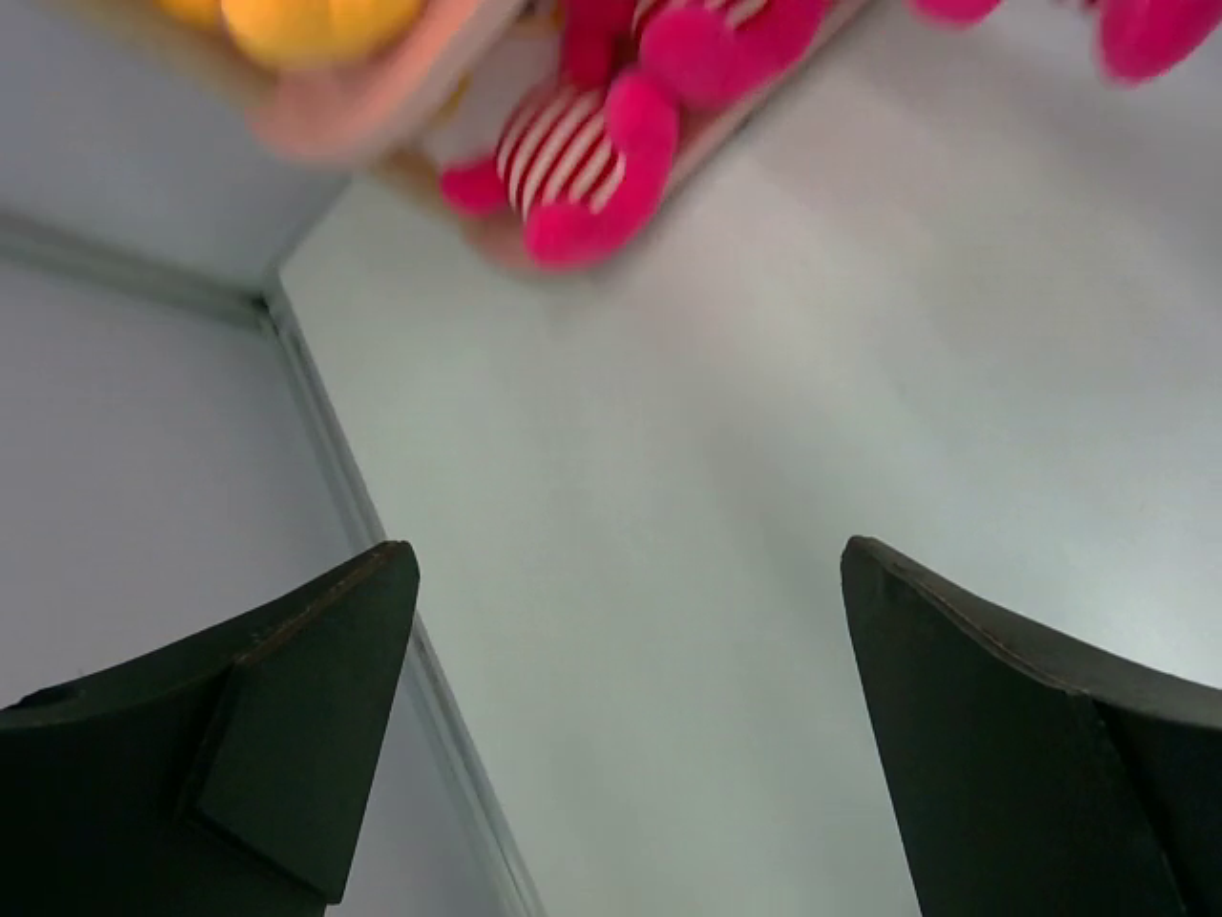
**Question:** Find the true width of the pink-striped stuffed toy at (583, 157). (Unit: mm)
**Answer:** 97 mm

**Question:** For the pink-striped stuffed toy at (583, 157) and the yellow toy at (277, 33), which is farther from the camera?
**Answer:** The pink-striped stuffed toy

